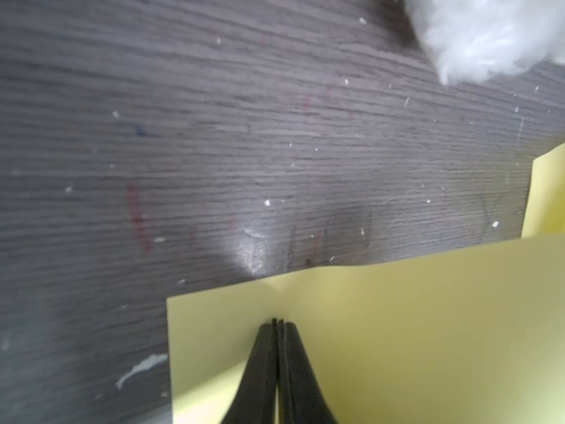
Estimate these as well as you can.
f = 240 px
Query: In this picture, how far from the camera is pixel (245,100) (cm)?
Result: 6.8 cm
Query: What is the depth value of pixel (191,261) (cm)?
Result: 7.4 cm
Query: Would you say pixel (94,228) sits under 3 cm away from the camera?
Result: nope
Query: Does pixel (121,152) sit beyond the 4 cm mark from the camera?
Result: yep
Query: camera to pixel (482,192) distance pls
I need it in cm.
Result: 14.3 cm
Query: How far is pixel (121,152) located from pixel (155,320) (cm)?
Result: 4.9 cm
